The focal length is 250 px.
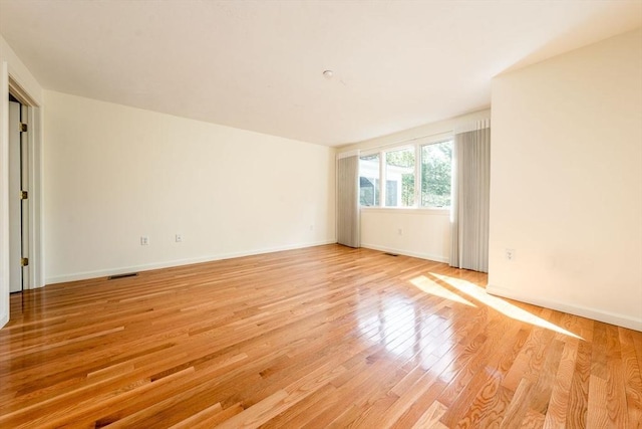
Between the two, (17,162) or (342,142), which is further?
(342,142)

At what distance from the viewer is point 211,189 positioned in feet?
14.3

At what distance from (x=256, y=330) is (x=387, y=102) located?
3.18 m

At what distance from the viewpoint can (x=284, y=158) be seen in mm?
5293

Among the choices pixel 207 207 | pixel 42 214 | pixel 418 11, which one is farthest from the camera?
pixel 207 207

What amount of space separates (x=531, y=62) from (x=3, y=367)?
4780 mm

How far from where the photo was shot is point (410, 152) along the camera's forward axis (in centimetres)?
481

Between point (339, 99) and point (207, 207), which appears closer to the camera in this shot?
point (339, 99)

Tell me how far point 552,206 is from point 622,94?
1.00 m

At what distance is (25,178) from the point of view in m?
2.91

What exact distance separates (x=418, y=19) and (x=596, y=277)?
2.65 metres

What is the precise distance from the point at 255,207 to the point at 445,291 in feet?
11.6

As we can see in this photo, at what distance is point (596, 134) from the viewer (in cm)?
218

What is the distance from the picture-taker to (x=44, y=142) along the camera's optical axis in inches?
122

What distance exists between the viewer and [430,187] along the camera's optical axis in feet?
14.8

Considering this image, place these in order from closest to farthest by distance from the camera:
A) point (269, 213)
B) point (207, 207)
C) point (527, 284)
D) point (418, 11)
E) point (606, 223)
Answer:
point (418, 11), point (606, 223), point (527, 284), point (207, 207), point (269, 213)

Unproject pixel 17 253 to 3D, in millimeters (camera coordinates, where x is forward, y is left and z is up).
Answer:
(2865, 3457, -446)

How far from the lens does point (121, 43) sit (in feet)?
7.17

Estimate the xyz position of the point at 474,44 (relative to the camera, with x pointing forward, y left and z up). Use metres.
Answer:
(2.20, -1.34, 1.48)

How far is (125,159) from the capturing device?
11.8ft

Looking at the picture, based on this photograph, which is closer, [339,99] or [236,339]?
[236,339]

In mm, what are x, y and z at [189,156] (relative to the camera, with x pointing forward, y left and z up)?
(4109, 2156, 951)

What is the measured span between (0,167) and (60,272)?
1.77 metres
